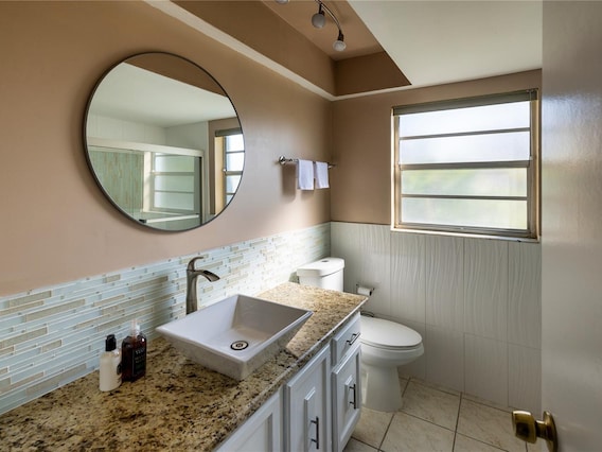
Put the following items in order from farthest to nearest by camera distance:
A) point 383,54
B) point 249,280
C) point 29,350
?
1. point 383,54
2. point 249,280
3. point 29,350

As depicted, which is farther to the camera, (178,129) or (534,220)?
(534,220)

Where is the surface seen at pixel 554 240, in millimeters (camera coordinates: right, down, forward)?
(503, 28, 613)

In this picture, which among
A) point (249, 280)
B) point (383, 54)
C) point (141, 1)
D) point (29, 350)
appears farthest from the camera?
point (383, 54)

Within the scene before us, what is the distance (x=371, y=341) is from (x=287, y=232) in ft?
2.99

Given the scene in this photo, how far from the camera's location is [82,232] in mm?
1141

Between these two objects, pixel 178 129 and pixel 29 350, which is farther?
pixel 178 129

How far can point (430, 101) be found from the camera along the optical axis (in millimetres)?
2342

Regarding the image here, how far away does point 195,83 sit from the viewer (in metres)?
1.51

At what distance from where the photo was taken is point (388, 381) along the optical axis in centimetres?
209

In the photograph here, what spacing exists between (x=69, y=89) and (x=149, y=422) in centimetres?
111

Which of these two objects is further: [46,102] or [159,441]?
[46,102]

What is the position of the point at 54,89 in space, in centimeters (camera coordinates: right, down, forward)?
(-82, -45, 106)

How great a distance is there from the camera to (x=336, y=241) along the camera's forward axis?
275 centimetres

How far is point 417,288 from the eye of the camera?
2407 millimetres

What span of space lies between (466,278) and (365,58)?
183 cm

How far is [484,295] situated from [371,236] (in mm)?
908

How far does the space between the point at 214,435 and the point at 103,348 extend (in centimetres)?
63

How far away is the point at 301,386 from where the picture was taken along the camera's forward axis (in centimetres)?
125

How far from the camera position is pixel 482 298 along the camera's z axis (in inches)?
85.6

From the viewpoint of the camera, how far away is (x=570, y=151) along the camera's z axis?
1.72 ft

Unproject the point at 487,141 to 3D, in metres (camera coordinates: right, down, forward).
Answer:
(1.33, -0.60, 2.22)

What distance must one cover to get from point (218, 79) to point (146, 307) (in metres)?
1.17
